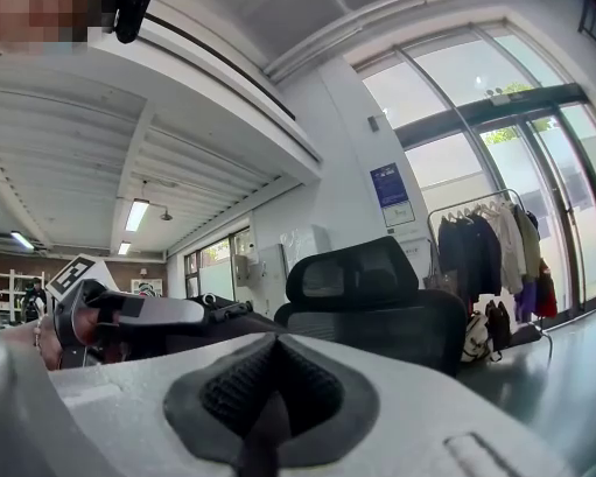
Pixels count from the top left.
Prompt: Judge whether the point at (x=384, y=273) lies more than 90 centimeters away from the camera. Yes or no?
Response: No.

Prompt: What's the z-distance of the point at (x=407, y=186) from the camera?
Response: 169.7 centimeters.

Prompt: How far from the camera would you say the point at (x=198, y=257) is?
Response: 443.9 centimeters.

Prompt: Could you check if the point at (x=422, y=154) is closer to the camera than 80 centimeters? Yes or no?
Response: No.

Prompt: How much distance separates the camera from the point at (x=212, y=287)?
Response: 386.0 centimeters.

